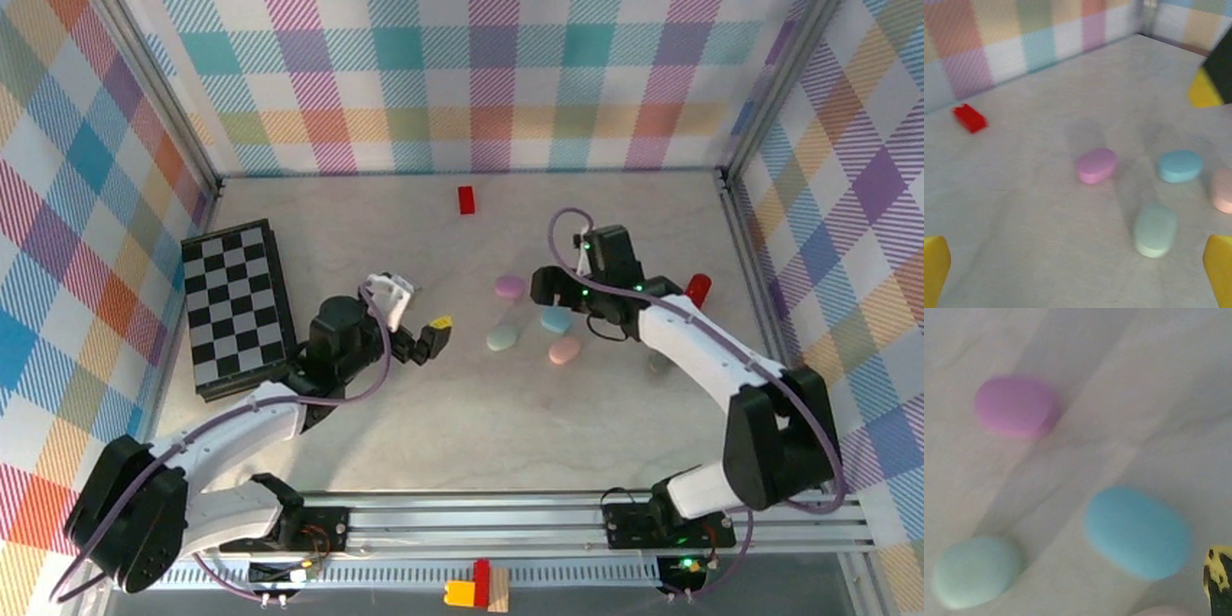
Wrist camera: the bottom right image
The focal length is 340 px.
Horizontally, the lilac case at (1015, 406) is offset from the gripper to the left.
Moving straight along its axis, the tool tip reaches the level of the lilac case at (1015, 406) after 143 mm.
